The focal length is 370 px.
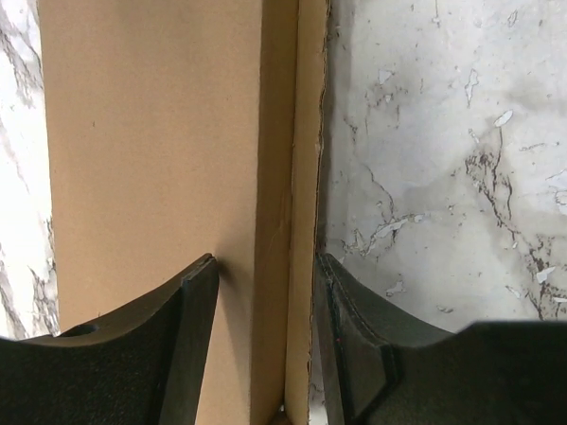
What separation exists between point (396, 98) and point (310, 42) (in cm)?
3.9

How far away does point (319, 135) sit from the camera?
14.7 cm

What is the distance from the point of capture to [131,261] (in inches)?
6.80

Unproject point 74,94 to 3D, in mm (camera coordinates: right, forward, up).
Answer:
(-101, 178, 57)

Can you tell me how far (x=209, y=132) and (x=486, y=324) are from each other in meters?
0.126

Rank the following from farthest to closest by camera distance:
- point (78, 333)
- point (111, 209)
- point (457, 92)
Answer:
point (111, 209)
point (457, 92)
point (78, 333)

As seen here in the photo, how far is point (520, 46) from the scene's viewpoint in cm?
12.1

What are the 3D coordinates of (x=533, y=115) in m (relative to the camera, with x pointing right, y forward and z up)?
(0.083, 0.122, 0.032)

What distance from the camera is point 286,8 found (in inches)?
5.35

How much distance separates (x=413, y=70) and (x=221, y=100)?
0.072 m

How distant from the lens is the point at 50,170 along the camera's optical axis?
7.66 inches

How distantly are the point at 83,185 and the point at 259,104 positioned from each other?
0.350 feet

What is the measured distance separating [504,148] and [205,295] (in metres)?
0.114

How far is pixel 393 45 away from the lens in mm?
140

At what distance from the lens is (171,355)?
8.8 cm

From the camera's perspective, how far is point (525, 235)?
127 mm

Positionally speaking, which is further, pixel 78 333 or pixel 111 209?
pixel 111 209

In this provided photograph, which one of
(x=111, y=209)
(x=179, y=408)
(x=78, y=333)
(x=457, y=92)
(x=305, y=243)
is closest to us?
(x=78, y=333)

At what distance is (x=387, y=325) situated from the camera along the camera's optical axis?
0.077 metres

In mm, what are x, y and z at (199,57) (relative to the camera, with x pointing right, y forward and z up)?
(-32, 141, 59)

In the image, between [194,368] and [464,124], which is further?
[464,124]

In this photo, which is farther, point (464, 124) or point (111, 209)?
point (111, 209)
